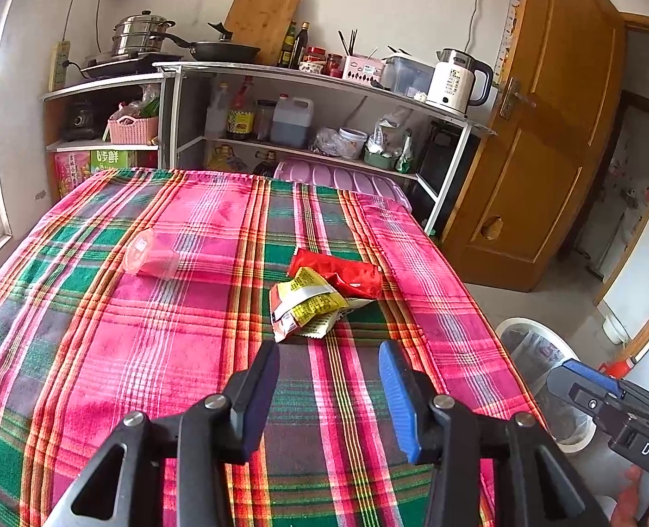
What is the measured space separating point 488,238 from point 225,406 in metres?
1.351

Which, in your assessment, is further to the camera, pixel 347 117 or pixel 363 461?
pixel 347 117

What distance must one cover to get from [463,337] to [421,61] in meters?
1.059

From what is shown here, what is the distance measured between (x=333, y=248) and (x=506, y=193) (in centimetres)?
107.4

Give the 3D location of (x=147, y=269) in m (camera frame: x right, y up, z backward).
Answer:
(-0.166, -0.004, -0.232)

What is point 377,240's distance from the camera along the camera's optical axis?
37.5 centimetres

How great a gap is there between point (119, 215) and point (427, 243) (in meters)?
0.434

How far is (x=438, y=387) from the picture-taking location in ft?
0.662

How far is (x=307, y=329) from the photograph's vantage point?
0.722 ft

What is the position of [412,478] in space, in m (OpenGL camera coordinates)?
(0.056, -0.138, -0.139)

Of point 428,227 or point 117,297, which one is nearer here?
point 117,297

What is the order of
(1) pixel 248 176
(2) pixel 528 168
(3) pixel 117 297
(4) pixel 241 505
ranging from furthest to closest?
1. (2) pixel 528 168
2. (1) pixel 248 176
3. (3) pixel 117 297
4. (4) pixel 241 505

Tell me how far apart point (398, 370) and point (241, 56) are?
3.704 feet

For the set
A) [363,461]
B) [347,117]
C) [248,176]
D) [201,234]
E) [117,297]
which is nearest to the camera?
[363,461]

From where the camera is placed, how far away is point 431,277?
13.04 inches

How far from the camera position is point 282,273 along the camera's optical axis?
0.283 meters

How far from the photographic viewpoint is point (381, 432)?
0.165 meters

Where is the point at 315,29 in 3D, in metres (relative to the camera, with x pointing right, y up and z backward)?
(-0.041, 1.033, -0.939)

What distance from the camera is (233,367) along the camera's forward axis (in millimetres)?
184

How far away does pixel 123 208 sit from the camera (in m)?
0.312

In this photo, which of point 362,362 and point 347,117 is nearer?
point 362,362

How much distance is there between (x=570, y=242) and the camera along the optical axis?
2.061 metres

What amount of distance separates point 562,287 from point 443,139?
155.8 centimetres
